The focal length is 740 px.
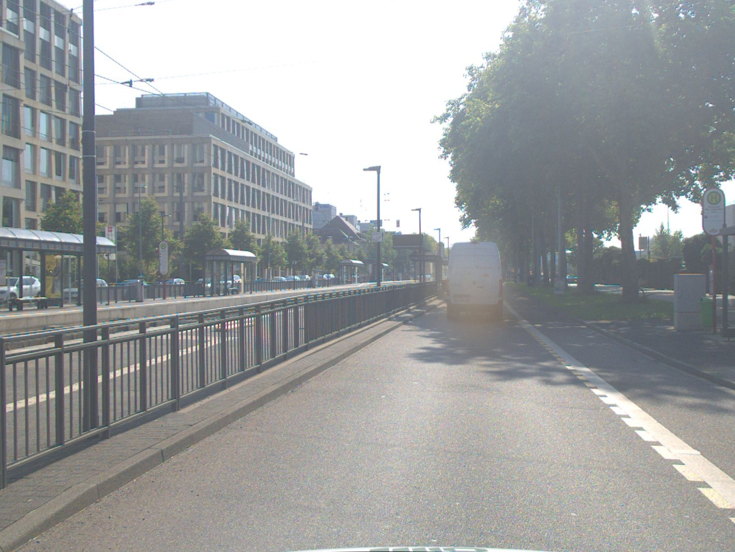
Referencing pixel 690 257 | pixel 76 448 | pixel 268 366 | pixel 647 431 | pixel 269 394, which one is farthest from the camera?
pixel 690 257

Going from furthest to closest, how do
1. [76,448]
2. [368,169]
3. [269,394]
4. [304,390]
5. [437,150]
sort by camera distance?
1. [437,150]
2. [368,169]
3. [304,390]
4. [269,394]
5. [76,448]

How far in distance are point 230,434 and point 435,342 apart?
10304 mm

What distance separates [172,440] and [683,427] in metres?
5.17

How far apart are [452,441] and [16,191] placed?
59594 mm

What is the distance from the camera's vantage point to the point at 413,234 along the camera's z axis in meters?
40.7

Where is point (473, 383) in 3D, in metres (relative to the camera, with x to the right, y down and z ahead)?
(1.52, 1.47, 10.61)

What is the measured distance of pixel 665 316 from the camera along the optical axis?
974 inches

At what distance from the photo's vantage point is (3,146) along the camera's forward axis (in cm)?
5694

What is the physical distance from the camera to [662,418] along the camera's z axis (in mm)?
8160

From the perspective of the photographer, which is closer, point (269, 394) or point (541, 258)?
point (269, 394)

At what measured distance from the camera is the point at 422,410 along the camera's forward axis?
8.40 metres

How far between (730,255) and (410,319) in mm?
10908

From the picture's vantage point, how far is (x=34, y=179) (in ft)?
259

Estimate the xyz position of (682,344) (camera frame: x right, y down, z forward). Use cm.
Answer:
(691, 143, 1606)

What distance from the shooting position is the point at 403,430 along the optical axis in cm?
736

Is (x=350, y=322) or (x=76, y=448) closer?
(x=76, y=448)

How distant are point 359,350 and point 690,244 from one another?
4561cm

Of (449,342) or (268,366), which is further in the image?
(449,342)

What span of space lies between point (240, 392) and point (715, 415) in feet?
18.3

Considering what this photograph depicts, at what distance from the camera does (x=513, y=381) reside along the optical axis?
10.8 meters

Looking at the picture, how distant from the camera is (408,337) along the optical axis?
18054 mm

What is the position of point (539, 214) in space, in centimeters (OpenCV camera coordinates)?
(1684, -572, 7194)
